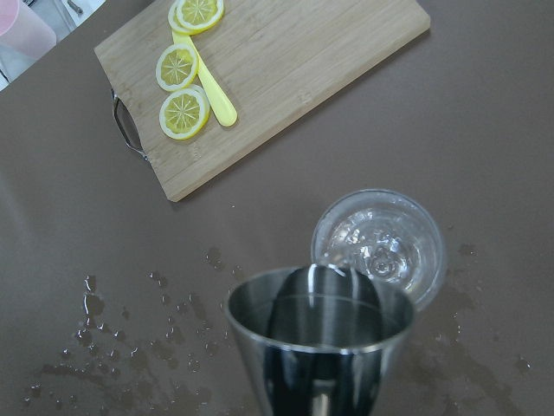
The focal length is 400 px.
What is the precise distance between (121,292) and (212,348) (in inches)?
5.07

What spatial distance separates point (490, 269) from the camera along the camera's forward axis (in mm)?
354

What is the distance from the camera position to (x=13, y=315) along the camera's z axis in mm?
501

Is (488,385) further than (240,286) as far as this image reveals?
Yes

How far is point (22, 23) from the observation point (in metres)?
0.578

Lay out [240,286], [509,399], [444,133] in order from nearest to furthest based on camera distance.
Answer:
[240,286], [509,399], [444,133]

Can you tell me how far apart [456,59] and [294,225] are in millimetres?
228

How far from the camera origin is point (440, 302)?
14.27 inches

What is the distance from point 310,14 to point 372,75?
9.6 centimetres

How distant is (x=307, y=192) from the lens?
41.6 centimetres

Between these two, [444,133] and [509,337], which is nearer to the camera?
[509,337]

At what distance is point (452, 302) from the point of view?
1.177 ft

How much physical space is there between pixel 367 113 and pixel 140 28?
11.86 inches

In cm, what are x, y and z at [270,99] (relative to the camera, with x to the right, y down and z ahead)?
(-0.7, -11.8, 42.8)

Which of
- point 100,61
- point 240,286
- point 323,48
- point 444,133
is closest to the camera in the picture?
point 240,286

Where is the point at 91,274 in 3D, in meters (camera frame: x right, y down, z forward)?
(-0.221, 0.076, 0.477)

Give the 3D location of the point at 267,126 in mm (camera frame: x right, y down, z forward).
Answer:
(-10, -88, 423)

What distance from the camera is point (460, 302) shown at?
0.357 meters

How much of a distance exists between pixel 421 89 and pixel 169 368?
0.387 m

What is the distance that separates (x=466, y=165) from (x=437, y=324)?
148 mm

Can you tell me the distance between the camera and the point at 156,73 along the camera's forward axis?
47.6cm

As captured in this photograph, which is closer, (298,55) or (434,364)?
(434,364)

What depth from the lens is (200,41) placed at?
1.527ft
